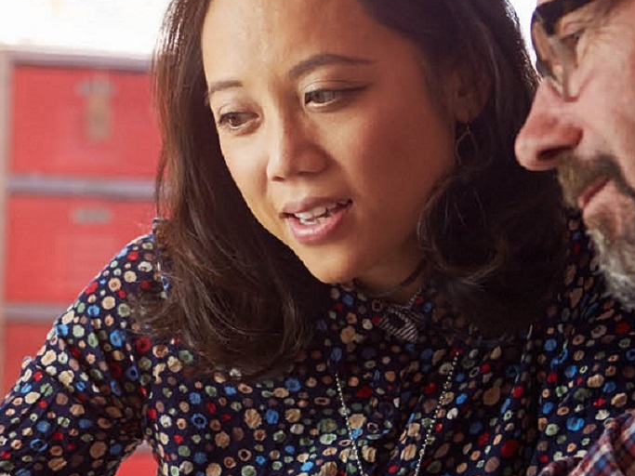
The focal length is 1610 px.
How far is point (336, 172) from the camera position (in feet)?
5.00

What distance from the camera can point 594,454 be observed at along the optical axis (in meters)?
1.28

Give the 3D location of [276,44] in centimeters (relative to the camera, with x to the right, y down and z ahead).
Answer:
(-4, -19, 154)

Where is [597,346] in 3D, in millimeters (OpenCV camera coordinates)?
(265, 103, 1543)

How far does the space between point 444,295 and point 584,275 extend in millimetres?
142

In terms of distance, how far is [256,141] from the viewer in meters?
1.56

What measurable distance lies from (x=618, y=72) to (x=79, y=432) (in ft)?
2.57

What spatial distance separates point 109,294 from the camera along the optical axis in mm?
1697

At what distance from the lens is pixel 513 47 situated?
1.68 meters

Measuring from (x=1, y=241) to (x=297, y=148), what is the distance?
1.69 meters

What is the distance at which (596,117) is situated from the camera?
1122 mm

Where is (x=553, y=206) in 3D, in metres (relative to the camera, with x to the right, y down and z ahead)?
(0.24, -0.03, 1.64)

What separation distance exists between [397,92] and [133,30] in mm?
1730

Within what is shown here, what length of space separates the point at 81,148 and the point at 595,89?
215 centimetres

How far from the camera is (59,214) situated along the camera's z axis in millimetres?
3146

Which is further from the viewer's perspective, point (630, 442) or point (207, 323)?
point (207, 323)

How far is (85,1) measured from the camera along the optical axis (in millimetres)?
3174

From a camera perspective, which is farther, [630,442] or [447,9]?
[447,9]

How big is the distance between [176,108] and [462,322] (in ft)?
1.29

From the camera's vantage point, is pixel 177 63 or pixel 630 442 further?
pixel 177 63

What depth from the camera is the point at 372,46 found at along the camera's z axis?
61.1 inches
